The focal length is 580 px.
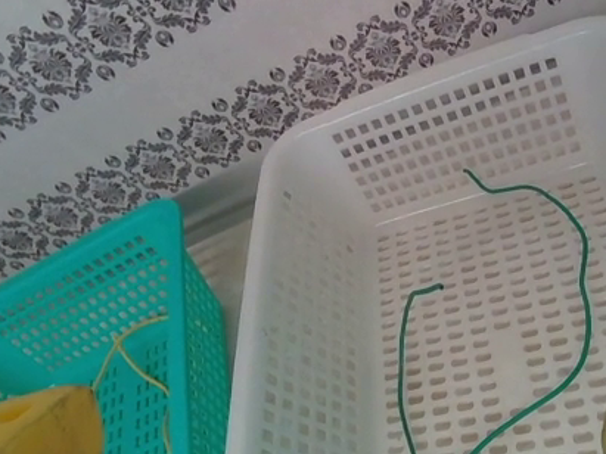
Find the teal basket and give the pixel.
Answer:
[195, 277]

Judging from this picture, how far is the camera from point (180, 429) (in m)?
0.329

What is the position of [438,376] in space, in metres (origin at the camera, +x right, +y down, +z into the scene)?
(0.088, 0.097, 0.374)

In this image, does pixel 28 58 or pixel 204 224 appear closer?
pixel 28 58

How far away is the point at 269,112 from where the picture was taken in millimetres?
528

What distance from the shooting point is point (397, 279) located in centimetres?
43.2

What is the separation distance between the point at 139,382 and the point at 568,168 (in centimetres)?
38.8

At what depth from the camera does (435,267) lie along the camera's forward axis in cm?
42.0

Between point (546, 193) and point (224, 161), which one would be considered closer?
point (546, 193)

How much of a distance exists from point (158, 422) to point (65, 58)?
299mm

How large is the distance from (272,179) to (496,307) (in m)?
0.176

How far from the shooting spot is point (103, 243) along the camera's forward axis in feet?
1.558

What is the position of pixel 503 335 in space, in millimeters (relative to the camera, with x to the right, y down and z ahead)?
(129, 70, 367)

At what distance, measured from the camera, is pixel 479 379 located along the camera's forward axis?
360mm

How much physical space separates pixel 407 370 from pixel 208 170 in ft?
0.947

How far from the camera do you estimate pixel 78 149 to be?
0.541 m

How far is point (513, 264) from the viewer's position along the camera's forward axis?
39.0 cm

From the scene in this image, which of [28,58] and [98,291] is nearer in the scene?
[28,58]
